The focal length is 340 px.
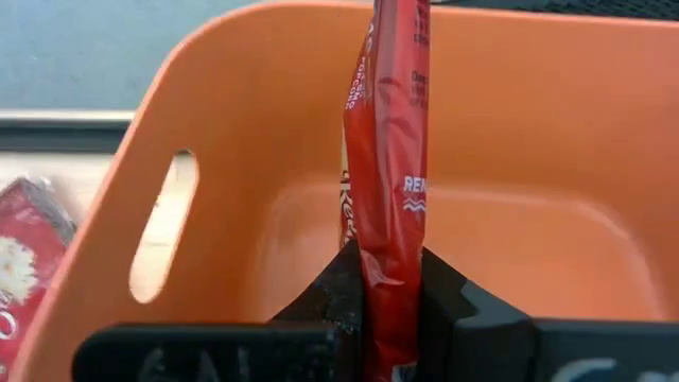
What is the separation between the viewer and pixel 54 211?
0.736 ft

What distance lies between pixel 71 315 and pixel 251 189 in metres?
0.108

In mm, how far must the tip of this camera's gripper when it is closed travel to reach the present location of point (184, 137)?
89

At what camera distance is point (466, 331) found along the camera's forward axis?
0.053 meters

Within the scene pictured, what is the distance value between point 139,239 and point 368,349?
0.097 meters

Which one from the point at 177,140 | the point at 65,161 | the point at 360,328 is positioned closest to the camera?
the point at 360,328

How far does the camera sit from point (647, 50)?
136mm

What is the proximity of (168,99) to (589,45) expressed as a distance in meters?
0.165

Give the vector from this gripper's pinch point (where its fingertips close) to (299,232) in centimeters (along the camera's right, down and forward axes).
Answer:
(-3.7, 0.7, 11.3)

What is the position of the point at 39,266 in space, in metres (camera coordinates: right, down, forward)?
(-0.193, 0.047, 0.218)

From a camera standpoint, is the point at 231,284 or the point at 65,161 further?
the point at 65,161

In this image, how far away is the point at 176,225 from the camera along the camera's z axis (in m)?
0.233

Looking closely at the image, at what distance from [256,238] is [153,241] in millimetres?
78

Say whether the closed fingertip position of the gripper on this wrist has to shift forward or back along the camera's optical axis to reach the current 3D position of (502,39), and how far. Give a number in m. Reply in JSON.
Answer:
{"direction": "forward", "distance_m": 0.029}

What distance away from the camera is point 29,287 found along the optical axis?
0.217 metres

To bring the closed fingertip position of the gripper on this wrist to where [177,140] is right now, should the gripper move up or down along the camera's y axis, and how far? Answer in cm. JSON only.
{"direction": "up", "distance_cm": 3.9}

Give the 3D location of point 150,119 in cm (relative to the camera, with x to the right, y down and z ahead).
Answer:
(-6.7, -2.6, 11.9)

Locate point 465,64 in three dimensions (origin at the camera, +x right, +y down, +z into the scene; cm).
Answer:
(5.5, -5.7, 15.0)

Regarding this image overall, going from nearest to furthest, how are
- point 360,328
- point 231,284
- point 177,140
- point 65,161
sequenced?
1. point 360,328
2. point 177,140
3. point 231,284
4. point 65,161

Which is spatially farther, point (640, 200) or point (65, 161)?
point (65, 161)

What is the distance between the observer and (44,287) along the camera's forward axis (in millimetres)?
217

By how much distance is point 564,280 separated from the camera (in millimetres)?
219

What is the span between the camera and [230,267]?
0.191 m

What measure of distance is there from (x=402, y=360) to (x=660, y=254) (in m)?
0.223

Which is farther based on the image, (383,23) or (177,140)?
(177,140)

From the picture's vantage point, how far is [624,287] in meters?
0.214

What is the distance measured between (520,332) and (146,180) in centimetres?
12.6
